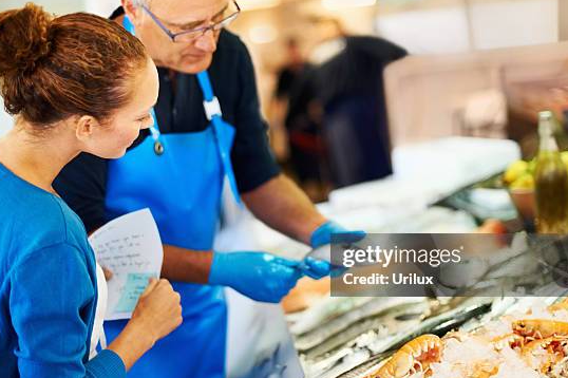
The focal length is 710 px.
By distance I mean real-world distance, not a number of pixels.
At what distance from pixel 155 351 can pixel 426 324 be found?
0.56 m

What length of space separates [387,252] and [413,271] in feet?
0.21

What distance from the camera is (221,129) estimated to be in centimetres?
150

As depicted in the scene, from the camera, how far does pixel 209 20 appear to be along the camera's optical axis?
1.31 meters

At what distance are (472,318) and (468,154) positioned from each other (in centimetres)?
50

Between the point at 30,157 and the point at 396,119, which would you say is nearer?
the point at 30,157

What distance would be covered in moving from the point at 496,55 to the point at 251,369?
2.93ft

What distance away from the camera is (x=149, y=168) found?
4.58ft

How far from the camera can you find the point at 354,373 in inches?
55.1

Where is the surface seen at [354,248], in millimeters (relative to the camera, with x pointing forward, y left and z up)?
(1464, -144, -123)

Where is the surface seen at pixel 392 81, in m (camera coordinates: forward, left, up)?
(1.72, -0.26, 0.26)

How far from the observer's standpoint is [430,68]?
63.8 inches

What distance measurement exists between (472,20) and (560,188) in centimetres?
42

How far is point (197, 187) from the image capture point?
148 centimetres

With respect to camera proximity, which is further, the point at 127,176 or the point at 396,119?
the point at 396,119

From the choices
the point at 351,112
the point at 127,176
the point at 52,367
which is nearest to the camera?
the point at 52,367

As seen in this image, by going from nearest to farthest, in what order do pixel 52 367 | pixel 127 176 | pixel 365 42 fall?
pixel 52 367 < pixel 127 176 < pixel 365 42

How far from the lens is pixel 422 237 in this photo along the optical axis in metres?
1.45

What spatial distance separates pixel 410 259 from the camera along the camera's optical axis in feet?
4.67

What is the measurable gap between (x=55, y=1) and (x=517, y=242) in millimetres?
1044

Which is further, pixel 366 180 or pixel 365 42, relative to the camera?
pixel 366 180

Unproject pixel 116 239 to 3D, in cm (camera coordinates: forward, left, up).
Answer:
(136, 32, -10)

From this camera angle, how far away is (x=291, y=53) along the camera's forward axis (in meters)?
1.87
